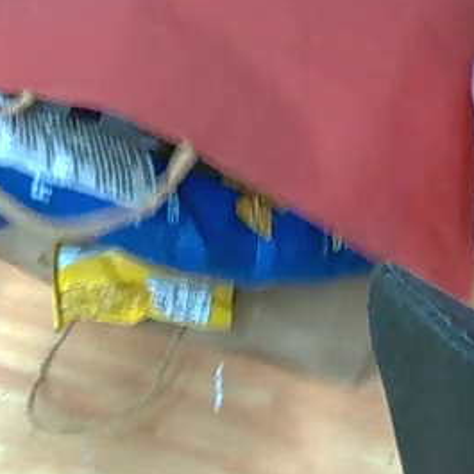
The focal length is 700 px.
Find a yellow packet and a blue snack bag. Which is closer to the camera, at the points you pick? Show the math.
Yellow packet: at (106, 287), depth ≈ 42.5 cm
Blue snack bag: at (70, 165), depth ≈ 27.2 cm
Depths: 27.2 < 42.5
Answer: blue snack bag
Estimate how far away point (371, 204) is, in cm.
27.2
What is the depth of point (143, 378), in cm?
43.1
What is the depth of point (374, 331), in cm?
14.7
